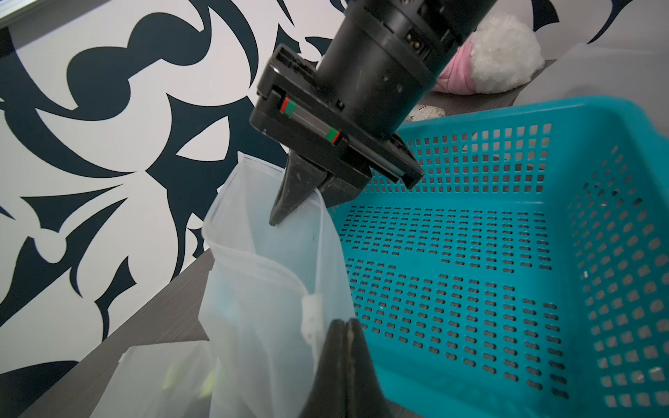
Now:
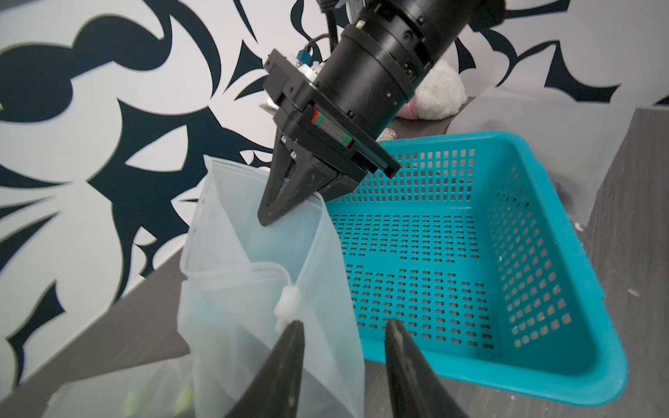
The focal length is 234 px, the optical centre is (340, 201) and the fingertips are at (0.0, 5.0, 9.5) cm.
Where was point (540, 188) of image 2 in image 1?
[662, 176]
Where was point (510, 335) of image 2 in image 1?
[599, 386]
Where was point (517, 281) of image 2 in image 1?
[615, 311]
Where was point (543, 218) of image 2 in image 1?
[666, 222]
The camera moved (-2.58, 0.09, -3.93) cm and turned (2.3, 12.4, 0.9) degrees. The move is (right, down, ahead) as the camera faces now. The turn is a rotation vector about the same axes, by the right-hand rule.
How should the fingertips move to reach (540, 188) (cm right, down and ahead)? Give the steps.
In image 1: (662, 176)
Lens distortion: small
With the camera's turn undone = (662, 176) rotated by (-2.3, -12.4, -0.9) degrees = (547, 186)
Shift in x = 547 − 540 = 7 px, too small to triangulate
Estimated depth ≈ 22.7 cm
Right of the camera ≈ 19.4 cm
Down from the camera ≈ -1.1 cm
From the fingertips = (right, down, depth) − fingertips = (19.4, -1.1, 22.7) − (0.0, 5.0, 9.5) = (19.4, -6.1, 13.2) cm
Would closing now pinch that exact spot? no
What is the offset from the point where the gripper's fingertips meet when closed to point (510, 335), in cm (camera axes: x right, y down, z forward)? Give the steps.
In image 1: (599, 386)
Lens distortion: small
With the camera's turn undone = (599, 386) rotated by (-2.3, -12.4, -0.9) degrees = (514, 363)
Shift in y = 363 − 335 = 28 px
Pixels from centre = 363 − 201 = 162 px
Depth = (focal length × move down − pixels from centre × move ahead) / shift = (234 × 0.09 − 162 × (-3.93)) / 28 = (21.06 − (-636.66)) / 28 = 657.72 / 28 = 23.5 cm
Right of the camera ≈ 17.1 cm
Down from the camera ≈ 12.7 cm
From the fingertips = (right, down, depth) − fingertips = (17.1, 12.7, 23.5) − (0.0, 5.0, 9.5) = (17.1, 7.7, 14.0) cm
Would closing now pinch that exact spot? no
